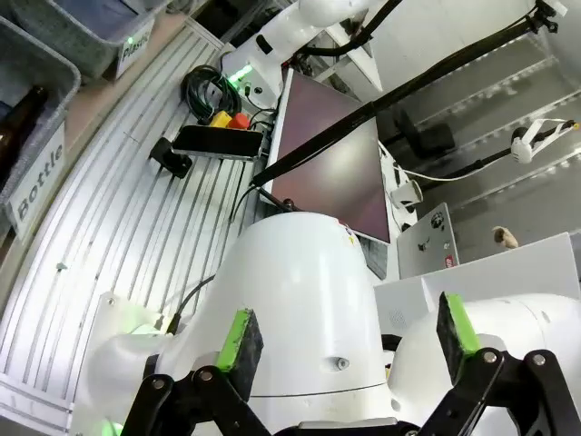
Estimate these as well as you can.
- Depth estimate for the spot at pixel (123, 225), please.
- Close to 39.0 centimeters.
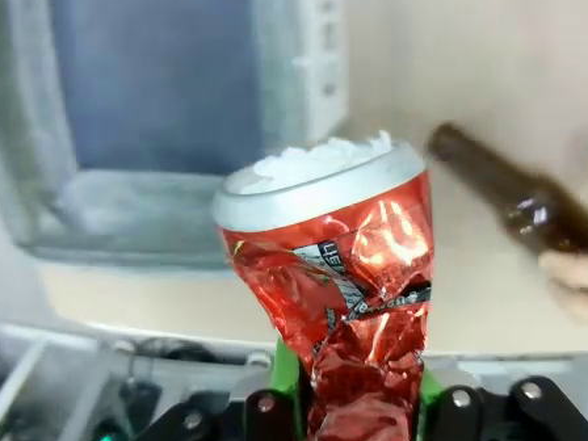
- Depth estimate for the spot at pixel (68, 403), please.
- Close to 168.8 centimeters.
